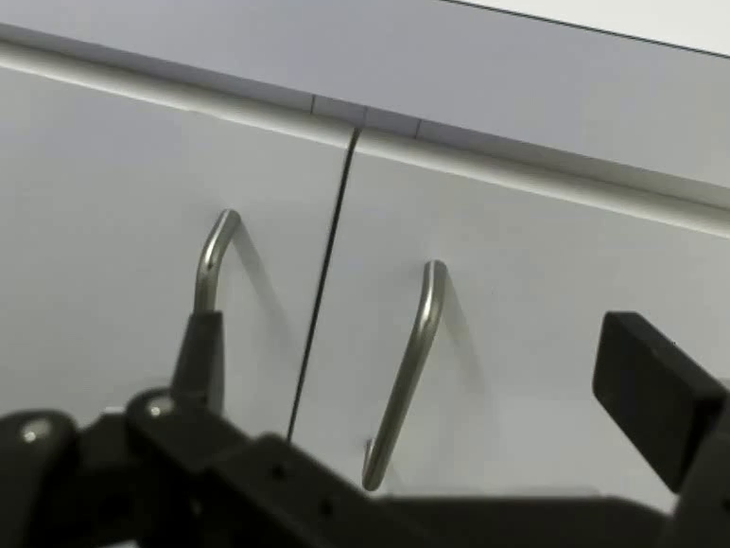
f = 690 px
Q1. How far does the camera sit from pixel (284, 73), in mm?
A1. Roughly 234 millimetres.

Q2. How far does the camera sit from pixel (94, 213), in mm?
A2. Roughly 282 millimetres.

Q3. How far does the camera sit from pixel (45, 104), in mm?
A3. Roughly 254 millimetres.

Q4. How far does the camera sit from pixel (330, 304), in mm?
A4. Roughly 292 millimetres.

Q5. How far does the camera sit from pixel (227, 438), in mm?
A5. Roughly 105 millimetres.

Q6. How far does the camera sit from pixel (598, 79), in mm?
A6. Roughly 222 millimetres.

